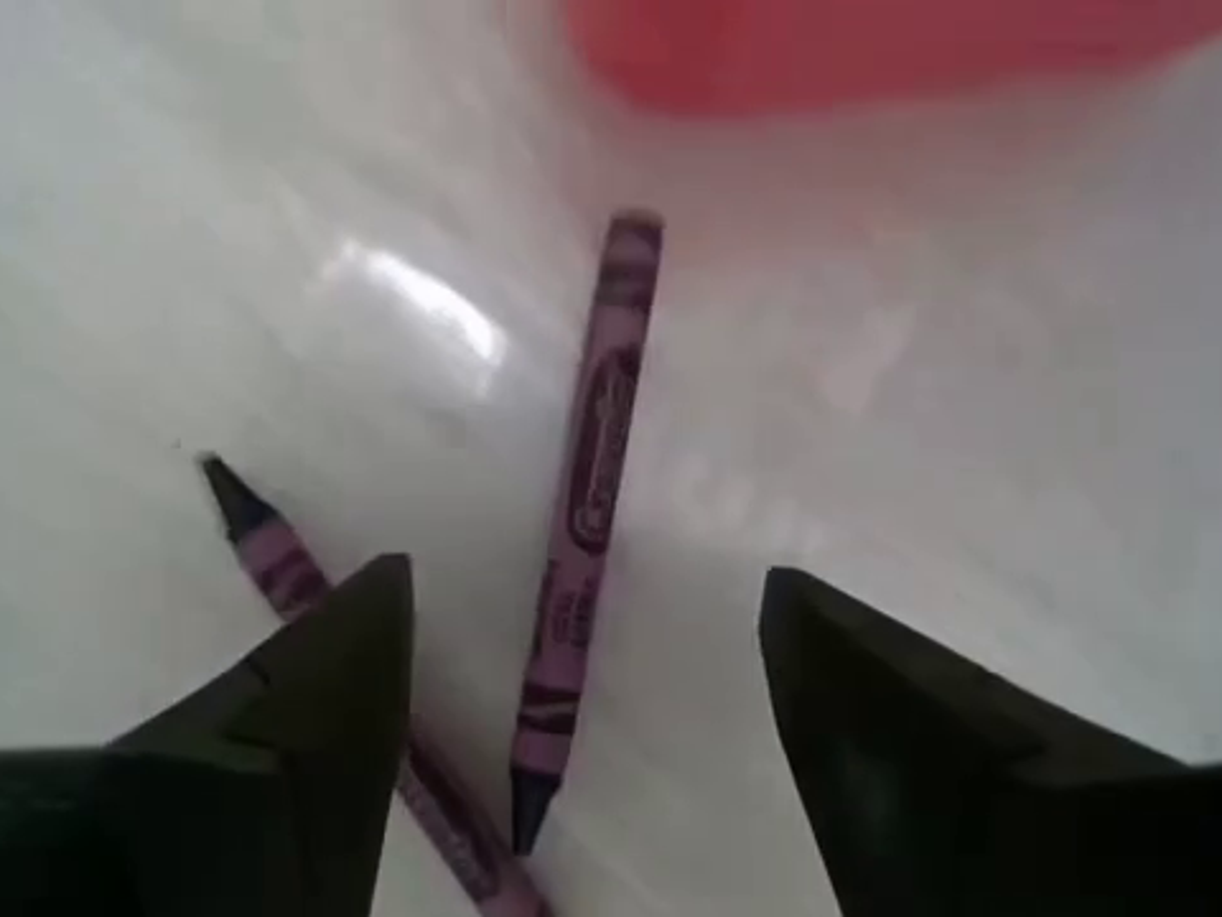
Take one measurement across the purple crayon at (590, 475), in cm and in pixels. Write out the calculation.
Physical size: about 9.5 cm
Edges: (522, 855), (638, 213)
Apparent size = sqrt((638 - 522)^2 + (855 - 213)^2) = 652 px
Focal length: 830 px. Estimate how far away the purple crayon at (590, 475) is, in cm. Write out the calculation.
Distance = focal length * physical size / apparent size = 830 * 9.5 / 652 = 12.1 cm
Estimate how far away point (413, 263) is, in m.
0.125
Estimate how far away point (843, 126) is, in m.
0.129
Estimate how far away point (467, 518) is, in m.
0.122
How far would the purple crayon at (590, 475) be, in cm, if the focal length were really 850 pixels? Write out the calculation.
Distance = focal length * physical size / apparent size = 850 * 9.5 / 652 = 12.4 cm
